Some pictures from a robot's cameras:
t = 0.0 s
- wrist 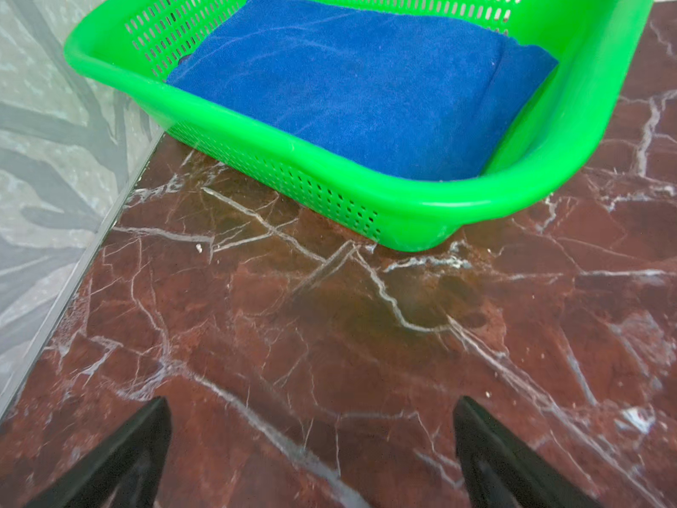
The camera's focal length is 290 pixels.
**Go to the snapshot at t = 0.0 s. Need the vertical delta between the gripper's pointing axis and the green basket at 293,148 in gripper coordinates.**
up 2.7 inches

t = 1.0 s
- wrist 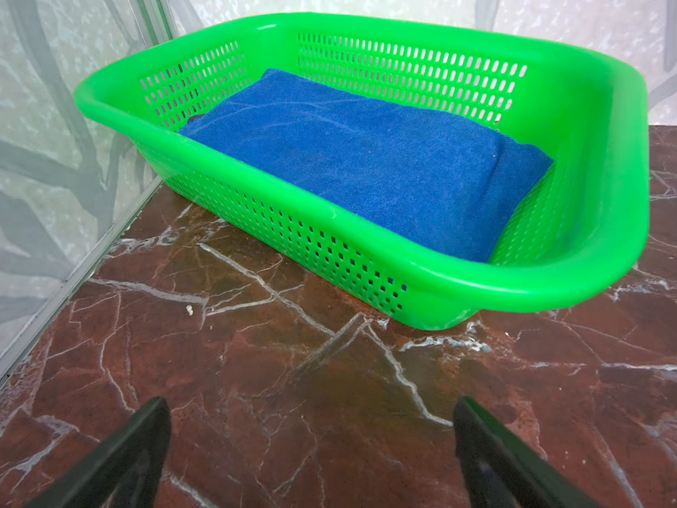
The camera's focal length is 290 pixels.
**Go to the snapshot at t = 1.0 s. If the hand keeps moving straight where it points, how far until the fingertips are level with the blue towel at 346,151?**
about 7.0 inches

